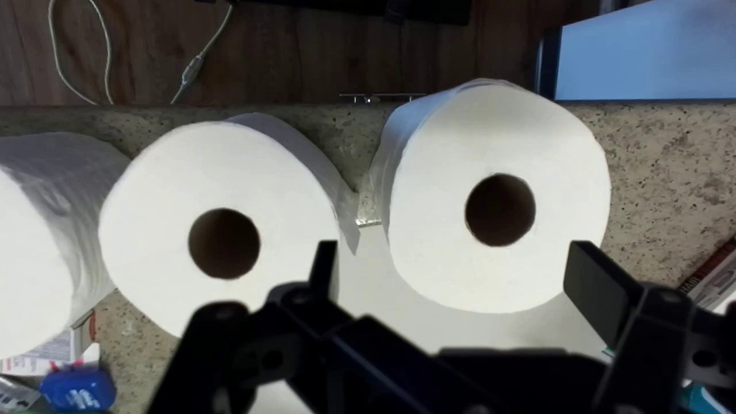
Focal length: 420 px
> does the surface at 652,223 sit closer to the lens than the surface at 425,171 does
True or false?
false
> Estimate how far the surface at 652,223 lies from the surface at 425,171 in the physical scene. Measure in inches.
10.4 in
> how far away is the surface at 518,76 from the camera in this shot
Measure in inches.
46.4 in
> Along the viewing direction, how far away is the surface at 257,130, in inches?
8.9 in
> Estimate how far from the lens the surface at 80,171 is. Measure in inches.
10.9 in
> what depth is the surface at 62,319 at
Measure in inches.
9.8 in
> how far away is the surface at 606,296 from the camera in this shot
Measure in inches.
5.2 in
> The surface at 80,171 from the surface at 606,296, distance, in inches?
12.0 in
